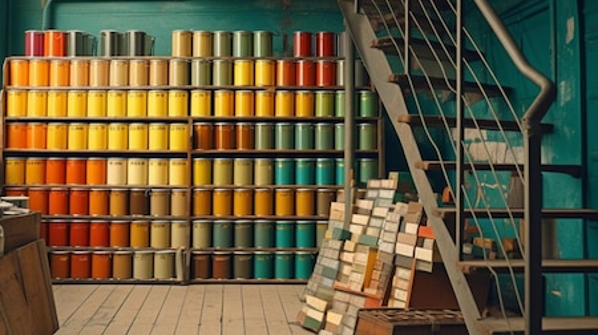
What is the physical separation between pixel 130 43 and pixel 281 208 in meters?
2.27

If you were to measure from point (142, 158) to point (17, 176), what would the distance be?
4.13ft

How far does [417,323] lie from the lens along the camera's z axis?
147 inches

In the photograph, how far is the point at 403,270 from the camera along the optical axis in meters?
4.36

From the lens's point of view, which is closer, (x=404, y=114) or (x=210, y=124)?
(x=404, y=114)

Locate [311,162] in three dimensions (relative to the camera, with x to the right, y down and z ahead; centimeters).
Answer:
(13, -5, 664)

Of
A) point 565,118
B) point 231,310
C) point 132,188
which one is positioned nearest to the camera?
point 565,118

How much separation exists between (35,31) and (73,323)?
10.8 ft

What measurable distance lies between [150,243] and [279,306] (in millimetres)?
1645

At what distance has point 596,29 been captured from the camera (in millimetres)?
3791

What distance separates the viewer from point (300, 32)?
6.67 m

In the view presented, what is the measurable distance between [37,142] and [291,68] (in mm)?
2670

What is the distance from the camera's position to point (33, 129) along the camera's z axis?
6492 millimetres

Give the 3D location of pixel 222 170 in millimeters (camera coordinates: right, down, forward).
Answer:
(-771, 33, 6580)

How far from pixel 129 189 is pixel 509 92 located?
12.3ft

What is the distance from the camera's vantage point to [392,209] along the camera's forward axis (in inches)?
191

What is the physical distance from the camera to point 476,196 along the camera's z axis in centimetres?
530

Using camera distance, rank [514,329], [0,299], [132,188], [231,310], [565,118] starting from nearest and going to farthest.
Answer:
[514,329], [0,299], [565,118], [231,310], [132,188]

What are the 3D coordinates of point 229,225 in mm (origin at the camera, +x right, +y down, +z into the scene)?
(-699, 578, 6539)

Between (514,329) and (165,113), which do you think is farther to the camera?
(165,113)

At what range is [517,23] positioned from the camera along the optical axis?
4.82 metres

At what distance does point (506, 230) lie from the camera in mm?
4889

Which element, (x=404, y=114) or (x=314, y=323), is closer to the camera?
(x=404, y=114)
